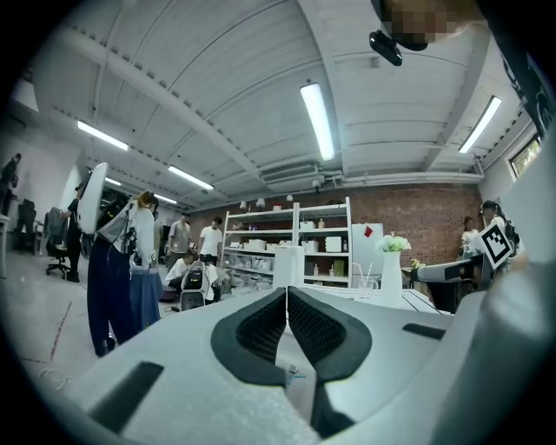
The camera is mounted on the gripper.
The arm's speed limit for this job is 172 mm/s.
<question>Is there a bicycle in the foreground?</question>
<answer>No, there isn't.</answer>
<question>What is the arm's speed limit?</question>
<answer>The arm's speed limit is 172 mm/s.</answer>
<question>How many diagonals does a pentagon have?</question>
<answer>A pentagon has five diagonals.</answer>
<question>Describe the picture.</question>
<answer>A fisheye view over a gripper above a pale surface shows a large room with several people, white shelves, a brick wall and long ceiling lights.</answer>
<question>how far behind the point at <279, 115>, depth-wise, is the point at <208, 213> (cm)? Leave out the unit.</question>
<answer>325</answer>
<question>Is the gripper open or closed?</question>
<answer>The gripper looks closed, with its tips together.</answer>
